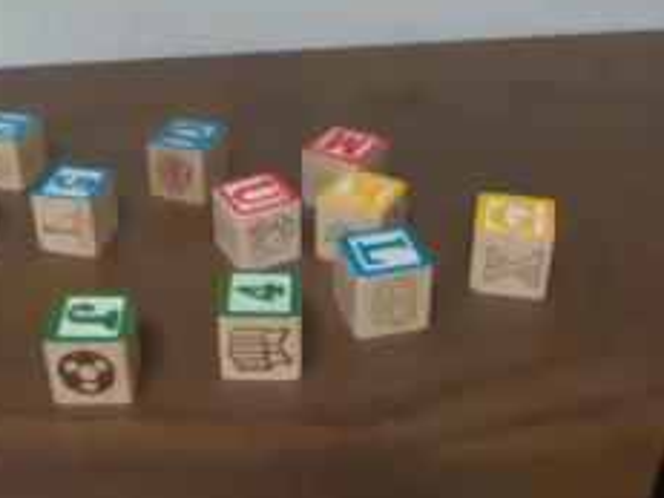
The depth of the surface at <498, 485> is 0.323 m.
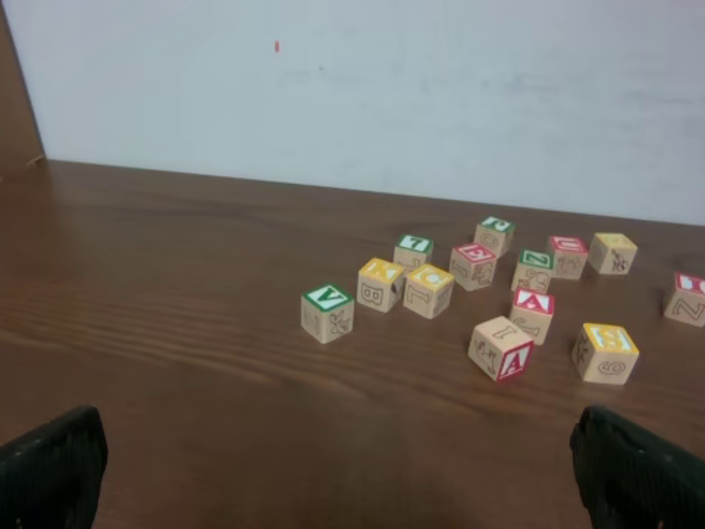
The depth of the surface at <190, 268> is 0.446 m.
